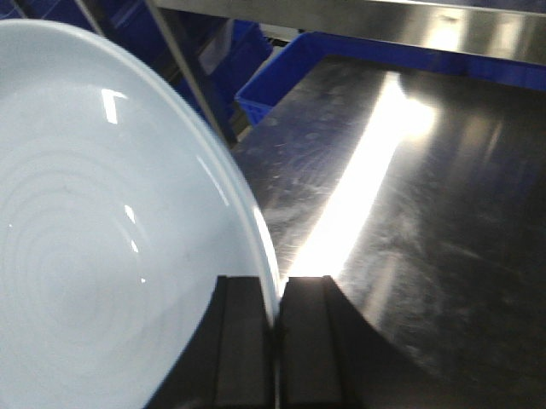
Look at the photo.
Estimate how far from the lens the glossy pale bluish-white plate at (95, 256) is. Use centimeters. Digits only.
15.1
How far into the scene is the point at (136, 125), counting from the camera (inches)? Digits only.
5.3
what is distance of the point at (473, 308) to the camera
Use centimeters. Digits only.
36.7
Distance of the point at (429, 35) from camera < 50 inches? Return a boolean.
True
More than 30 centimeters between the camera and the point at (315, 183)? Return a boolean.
True
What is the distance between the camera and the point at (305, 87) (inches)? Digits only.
26.6
